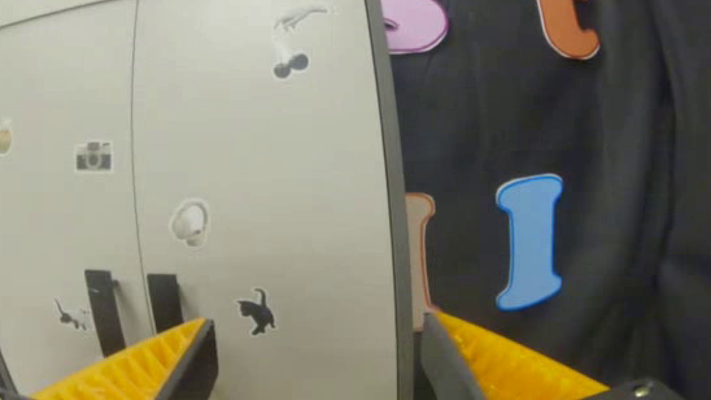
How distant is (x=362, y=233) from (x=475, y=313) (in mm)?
505

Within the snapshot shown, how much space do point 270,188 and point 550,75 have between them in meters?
0.659

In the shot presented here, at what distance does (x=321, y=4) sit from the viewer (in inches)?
15.81

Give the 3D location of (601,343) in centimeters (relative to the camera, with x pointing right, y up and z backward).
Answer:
(58.6, -40.2, -81.5)

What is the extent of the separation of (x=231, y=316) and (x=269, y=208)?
0.444 ft

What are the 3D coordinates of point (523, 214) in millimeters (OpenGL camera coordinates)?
(334, -41, -780)

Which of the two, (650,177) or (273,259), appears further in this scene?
(650,177)

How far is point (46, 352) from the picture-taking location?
368 millimetres

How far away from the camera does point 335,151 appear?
16.02 inches

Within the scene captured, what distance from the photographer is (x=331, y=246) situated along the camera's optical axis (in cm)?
41.1

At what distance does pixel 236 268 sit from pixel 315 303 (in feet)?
0.293

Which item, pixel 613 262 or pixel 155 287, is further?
pixel 613 262

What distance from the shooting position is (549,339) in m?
0.815

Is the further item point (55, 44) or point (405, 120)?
point (405, 120)

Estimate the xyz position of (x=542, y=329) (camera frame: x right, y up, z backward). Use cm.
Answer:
(41.4, -33.1, -81.4)

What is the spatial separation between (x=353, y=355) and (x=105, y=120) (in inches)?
15.34

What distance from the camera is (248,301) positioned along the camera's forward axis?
1.327 ft

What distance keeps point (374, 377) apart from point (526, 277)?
0.495 metres

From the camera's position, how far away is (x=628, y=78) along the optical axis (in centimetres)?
74.5

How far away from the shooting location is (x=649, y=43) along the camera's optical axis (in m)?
0.736

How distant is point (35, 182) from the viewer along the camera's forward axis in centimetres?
36.5
